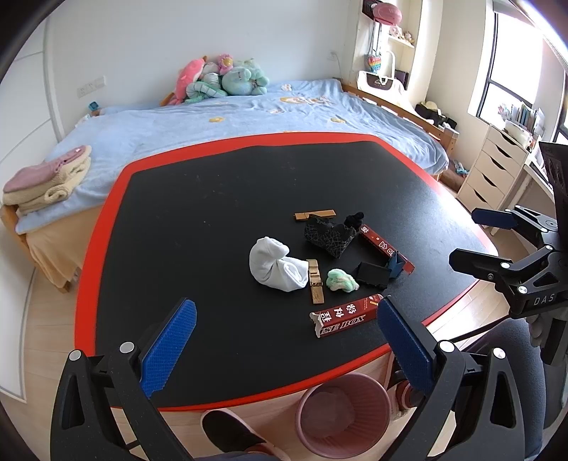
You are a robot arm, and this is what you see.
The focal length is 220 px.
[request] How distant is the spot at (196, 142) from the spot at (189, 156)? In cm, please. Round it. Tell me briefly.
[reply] Close to 24 cm.
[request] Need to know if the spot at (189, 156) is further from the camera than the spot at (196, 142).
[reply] no
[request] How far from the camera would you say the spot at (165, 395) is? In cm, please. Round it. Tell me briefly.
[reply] 14 cm, roughly.
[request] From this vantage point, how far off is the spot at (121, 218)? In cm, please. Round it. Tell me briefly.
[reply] Roughly 29 cm from the viewpoint.
